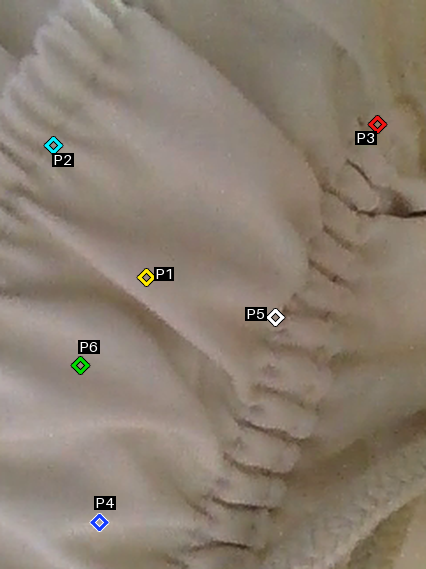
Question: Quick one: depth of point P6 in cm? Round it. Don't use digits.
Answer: Seven centimetres.

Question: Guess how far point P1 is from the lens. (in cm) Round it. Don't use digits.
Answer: Seven centimetres.

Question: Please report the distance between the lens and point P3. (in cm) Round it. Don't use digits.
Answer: Eight centimetres.

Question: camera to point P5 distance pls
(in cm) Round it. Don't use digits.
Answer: Eight centimetres.

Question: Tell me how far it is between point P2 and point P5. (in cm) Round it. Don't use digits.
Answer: Three centimetres.

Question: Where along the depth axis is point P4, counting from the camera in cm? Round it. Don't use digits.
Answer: Seven centimetres.

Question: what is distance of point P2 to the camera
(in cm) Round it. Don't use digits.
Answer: Seven centimetres.

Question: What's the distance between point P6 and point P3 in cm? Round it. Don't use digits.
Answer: Four centimetres.

